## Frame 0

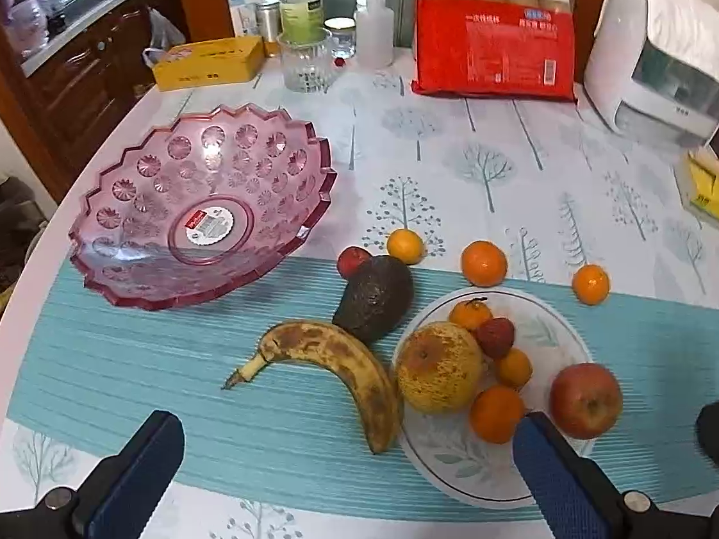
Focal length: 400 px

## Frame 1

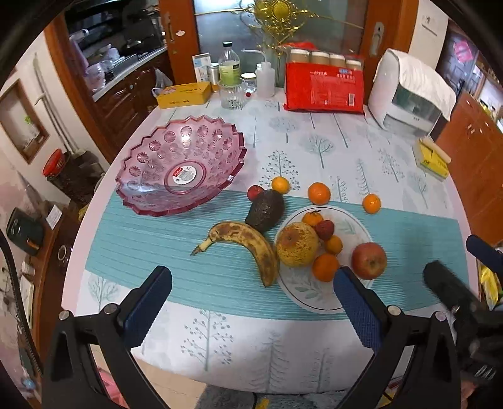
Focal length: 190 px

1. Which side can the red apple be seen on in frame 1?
Right
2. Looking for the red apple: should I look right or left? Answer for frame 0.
Right
